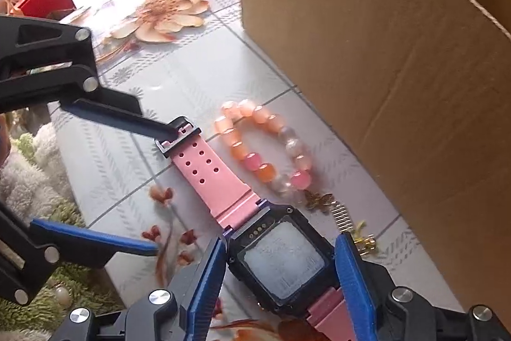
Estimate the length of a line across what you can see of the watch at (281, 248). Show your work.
True size ≈ 3.9 cm
Edges: (244, 284), (309, 222)
Size in pixels = √((309 - 244)² + (284 - 222)²) = 90 px
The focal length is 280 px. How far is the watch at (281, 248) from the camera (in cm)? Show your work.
Depth = focal length · true size / size in pixels = 280 · 3.9 / 90 = 12.1 cm
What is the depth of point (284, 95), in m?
0.166
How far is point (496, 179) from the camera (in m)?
0.069
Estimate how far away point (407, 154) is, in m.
0.108
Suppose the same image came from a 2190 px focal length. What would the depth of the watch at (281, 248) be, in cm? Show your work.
Depth = focal length · true size / size in pixels = 2190 · 3.9 / 90 = 94.9 cm
